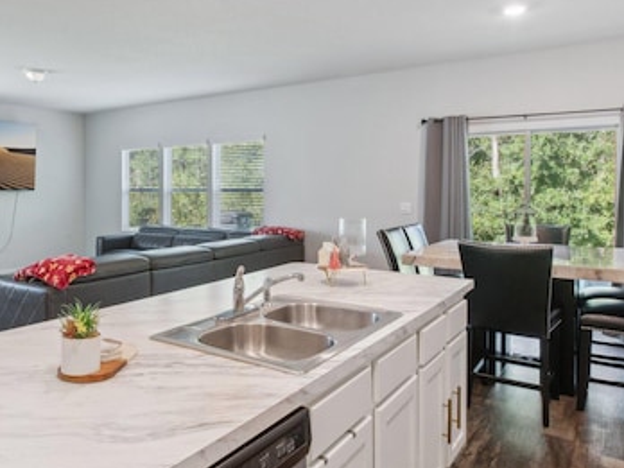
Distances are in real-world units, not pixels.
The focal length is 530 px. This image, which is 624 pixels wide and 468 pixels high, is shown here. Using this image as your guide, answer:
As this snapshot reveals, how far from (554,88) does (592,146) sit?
0.61 meters

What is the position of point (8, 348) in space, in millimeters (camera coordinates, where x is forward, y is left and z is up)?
(1392, 865, -330)

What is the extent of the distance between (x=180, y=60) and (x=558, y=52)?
11.4ft

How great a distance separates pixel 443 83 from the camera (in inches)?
220

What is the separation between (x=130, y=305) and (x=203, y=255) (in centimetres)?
253

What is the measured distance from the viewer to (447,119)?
5.47 m

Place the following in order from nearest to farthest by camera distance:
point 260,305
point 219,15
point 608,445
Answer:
point 260,305 → point 608,445 → point 219,15

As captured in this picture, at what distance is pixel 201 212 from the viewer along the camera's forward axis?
7.25 m

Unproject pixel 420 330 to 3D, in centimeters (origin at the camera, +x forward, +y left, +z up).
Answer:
(208, -38, -35)

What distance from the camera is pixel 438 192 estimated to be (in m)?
5.59

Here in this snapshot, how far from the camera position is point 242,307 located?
1.83 meters

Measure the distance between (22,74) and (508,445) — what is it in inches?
216

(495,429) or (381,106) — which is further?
(381,106)

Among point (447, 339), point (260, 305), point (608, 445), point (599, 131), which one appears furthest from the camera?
point (599, 131)

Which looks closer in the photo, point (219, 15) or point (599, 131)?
point (219, 15)

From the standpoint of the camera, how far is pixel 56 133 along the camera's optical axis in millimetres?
7809

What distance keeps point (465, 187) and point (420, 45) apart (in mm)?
1456

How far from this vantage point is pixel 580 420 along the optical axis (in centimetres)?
336

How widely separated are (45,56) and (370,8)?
3.03 meters

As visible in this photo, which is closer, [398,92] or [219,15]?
[219,15]

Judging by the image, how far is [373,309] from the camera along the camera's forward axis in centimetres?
205

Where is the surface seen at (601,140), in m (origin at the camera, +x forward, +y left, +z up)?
(5.17, -2.50, 0.85)

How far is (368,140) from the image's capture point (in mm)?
6029
